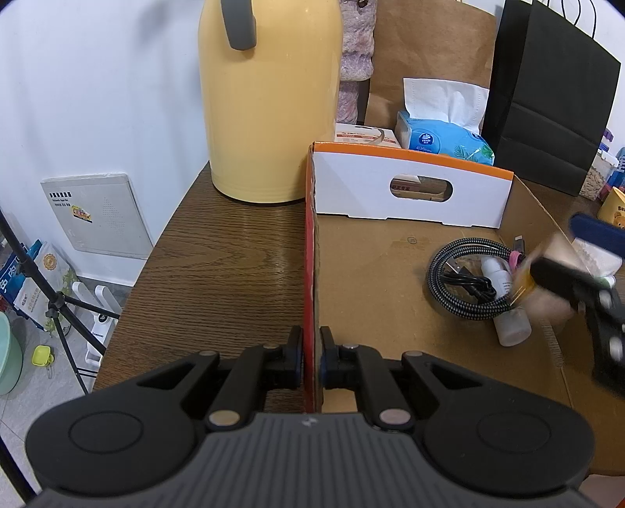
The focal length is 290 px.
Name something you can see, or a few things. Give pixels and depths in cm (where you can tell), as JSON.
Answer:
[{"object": "cable", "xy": [465, 281]}, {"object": "box", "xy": [391, 281], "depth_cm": 23.1}]

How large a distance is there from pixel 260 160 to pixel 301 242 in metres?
0.085

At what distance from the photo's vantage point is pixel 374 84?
40.3 centimetres

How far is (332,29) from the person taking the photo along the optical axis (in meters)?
0.188

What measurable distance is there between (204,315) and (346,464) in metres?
0.180

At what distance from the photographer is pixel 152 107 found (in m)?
0.494

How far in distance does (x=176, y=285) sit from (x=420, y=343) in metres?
0.194

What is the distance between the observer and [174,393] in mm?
65

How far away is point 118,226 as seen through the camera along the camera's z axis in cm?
73.8

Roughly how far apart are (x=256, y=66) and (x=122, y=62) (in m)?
0.496

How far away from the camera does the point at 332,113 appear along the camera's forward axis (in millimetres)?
263

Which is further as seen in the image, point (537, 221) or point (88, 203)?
point (88, 203)

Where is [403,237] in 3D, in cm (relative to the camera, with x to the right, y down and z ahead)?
(8.7, -2.3, 26.8)

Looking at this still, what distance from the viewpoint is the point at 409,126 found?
34.1cm

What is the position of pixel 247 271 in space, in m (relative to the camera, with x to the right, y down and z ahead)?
(-0.052, 0.008, 0.234)

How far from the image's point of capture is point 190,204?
290 mm

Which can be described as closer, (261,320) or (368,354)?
(368,354)
